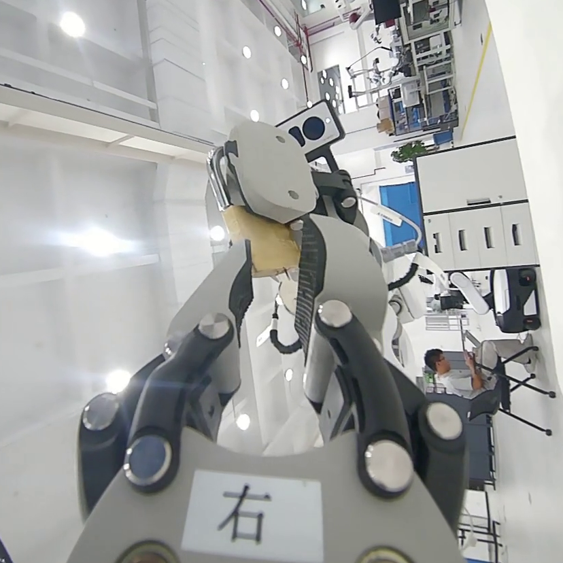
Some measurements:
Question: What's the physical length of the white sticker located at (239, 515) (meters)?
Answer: The estimated length of the white sticker located at (239, 515) is 0.022m.

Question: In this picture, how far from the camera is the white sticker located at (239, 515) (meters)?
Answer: The camera sees the white sticker located at (239, 515) at a depth of 0.051m.

